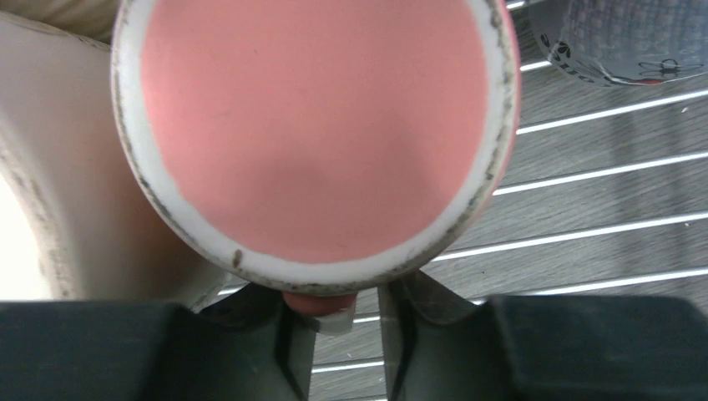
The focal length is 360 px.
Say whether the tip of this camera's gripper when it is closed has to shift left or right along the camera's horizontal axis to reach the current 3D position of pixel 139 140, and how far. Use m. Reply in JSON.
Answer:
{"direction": "left", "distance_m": 0.034}

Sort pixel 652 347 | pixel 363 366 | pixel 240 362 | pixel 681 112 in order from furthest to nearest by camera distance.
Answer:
pixel 363 366 → pixel 681 112 → pixel 240 362 → pixel 652 347

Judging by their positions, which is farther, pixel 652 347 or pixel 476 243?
pixel 476 243

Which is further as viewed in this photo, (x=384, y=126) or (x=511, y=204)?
(x=511, y=204)

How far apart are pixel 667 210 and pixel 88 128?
0.788ft

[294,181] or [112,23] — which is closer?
[294,181]

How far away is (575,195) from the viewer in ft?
0.613

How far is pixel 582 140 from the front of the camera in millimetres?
181

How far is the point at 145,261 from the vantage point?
70 mm

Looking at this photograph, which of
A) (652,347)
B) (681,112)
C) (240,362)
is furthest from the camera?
(681,112)

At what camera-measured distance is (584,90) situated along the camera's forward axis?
0.177m

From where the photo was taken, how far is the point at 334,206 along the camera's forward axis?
6.2 centimetres

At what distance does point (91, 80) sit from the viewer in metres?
0.075

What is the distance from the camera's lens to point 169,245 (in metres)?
0.077

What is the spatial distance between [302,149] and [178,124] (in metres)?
0.022

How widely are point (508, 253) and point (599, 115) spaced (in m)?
0.083

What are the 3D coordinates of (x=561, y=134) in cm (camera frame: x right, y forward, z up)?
(10.6, 18.2, 3.5)

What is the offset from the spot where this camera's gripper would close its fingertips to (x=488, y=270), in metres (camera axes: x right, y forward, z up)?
(0.077, 0.051, -0.020)

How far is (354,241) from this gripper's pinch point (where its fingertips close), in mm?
87

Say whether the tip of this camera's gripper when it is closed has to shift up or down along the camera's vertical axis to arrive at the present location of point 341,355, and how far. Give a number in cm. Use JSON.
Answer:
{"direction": "down", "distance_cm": 7.6}

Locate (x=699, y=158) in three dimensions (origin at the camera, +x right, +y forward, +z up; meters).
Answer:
(0.170, 0.176, 0.022)

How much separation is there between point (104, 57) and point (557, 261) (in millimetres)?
213

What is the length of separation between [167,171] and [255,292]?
39 mm

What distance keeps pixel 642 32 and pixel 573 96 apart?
93 mm

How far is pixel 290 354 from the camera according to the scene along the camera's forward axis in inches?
3.14

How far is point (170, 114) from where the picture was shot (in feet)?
0.199

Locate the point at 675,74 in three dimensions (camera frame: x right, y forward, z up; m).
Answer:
(0.092, 0.102, 0.037)
